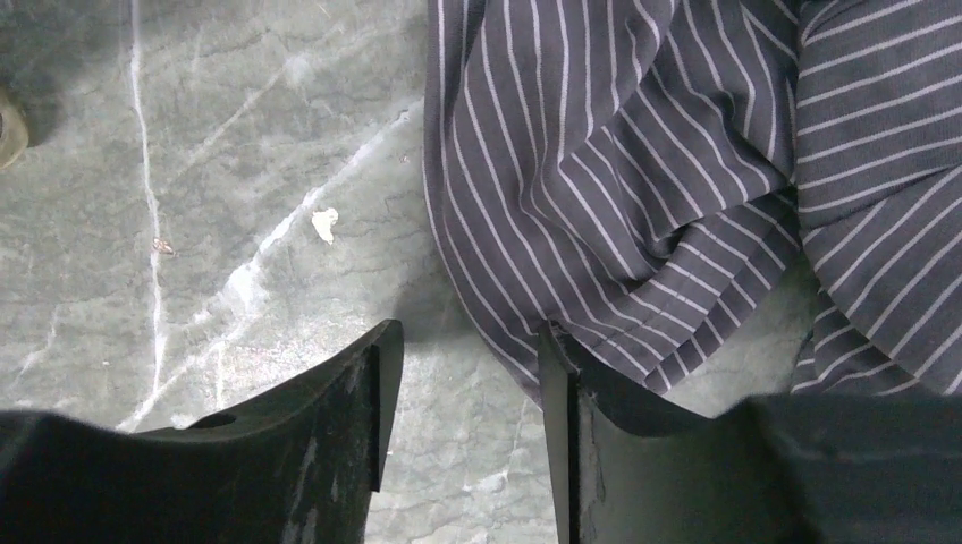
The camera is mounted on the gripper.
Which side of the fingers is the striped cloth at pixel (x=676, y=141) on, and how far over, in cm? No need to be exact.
5 cm right.

